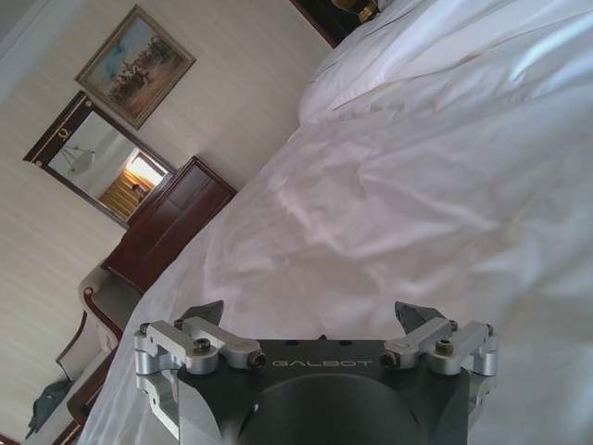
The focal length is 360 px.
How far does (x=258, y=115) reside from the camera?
3326mm

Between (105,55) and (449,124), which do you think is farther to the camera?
(105,55)

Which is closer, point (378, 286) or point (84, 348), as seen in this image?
point (378, 286)

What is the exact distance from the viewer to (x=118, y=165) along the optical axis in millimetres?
3152

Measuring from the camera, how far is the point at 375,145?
582mm

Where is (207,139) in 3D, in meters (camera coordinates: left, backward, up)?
(0.771, -3.281, 0.777)

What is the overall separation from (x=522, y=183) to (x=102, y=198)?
3.434 metres

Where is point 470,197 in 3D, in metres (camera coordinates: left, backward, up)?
(-0.168, -0.342, 0.027)

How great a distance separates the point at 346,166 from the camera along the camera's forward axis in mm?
607

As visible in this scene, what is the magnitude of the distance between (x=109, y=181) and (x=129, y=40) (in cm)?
119.0

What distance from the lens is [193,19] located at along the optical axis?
120.29 inches

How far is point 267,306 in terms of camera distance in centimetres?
51.2

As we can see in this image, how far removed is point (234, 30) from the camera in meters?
3.137

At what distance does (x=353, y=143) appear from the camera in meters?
0.653

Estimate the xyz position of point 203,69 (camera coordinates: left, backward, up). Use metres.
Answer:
(0.777, -3.154, 1.365)

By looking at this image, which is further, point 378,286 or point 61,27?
point 61,27

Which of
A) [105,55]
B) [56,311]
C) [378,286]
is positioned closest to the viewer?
[378,286]

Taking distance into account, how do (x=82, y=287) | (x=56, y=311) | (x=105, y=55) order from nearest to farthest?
(x=82, y=287)
(x=105, y=55)
(x=56, y=311)

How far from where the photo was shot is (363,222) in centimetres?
45.8

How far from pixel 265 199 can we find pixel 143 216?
2238 millimetres

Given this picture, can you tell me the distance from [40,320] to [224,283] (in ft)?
11.297

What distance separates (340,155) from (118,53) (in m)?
3.082

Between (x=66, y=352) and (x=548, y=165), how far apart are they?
3.988 m
